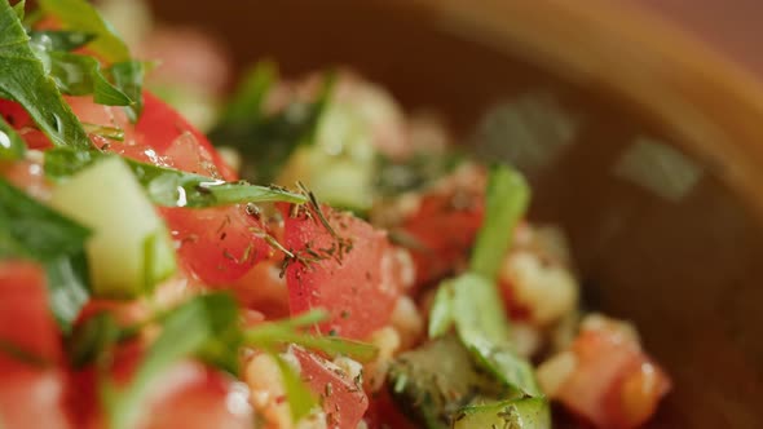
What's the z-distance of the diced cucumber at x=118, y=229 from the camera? ~0.110m
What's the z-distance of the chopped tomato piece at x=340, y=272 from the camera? ~0.134m
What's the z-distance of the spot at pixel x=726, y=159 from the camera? ~0.169m
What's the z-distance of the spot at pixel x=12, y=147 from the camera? ~0.115m
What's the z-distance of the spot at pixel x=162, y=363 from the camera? ~0.102m
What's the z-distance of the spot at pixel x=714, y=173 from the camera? ~0.169m
